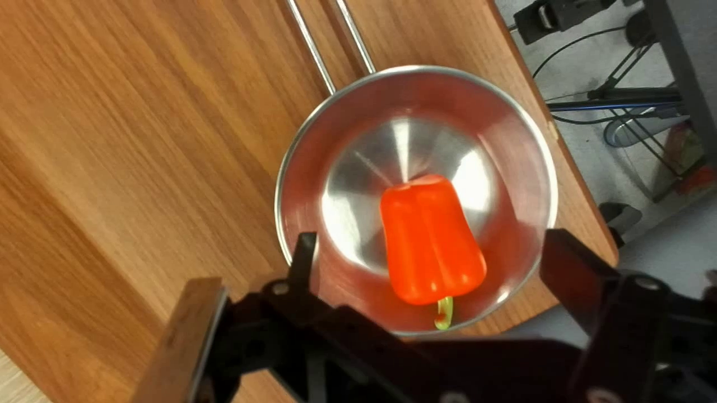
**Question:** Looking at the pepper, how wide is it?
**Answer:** 1.7 inches.

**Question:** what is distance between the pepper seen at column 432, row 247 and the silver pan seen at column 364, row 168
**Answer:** 2.3 inches.

